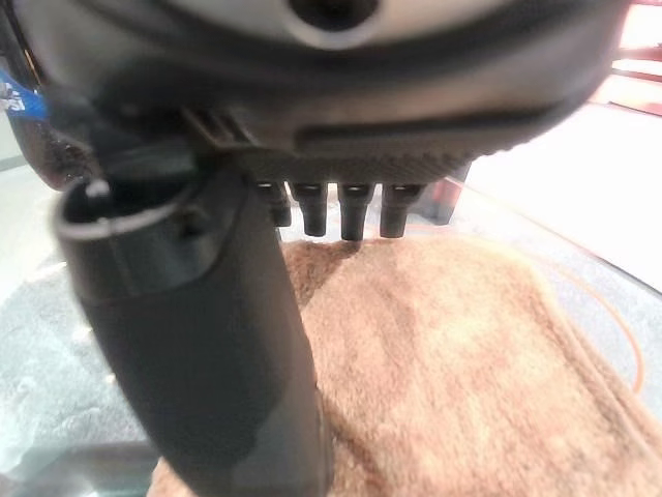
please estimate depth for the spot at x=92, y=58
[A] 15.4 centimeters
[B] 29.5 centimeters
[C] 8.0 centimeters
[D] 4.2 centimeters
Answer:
[D] 4.2 centimeters
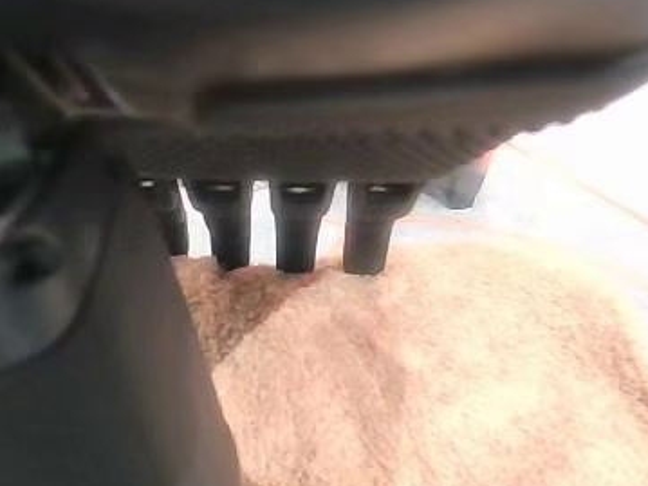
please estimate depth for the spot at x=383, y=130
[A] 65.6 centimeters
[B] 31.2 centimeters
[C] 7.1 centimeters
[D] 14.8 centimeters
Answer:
[C] 7.1 centimeters
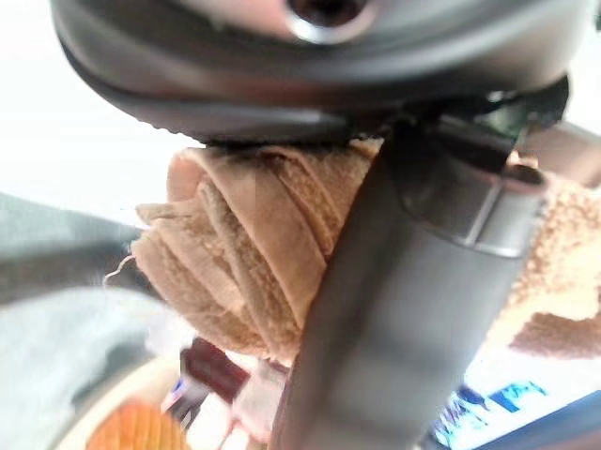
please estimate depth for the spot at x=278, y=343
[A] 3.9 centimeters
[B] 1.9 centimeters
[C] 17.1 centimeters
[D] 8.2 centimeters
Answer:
[D] 8.2 centimeters
